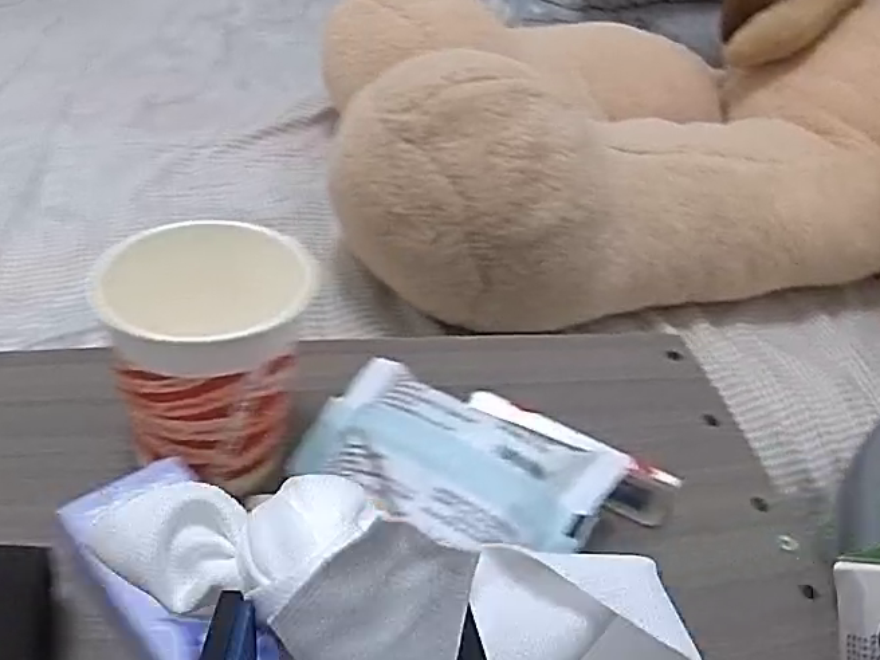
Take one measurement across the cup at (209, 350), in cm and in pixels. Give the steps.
Real size ≈ 6.0 cm
Opposite edges: (108, 330), (293, 368)
Apparent size = √((293 - 108)² + (368 - 330)²) = 189 px
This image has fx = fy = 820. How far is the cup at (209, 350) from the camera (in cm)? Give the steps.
Depth = focal length × real size / apparent size = 820 × 6.0 / 189 = 26.0 cm
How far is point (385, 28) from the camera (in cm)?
65.7
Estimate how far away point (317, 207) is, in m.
0.665
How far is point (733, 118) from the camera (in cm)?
77.2
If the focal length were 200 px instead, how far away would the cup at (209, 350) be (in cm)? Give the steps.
Depth = focal length × real size / apparent size = 200 × 6.0 / 189 = 6.3 cm
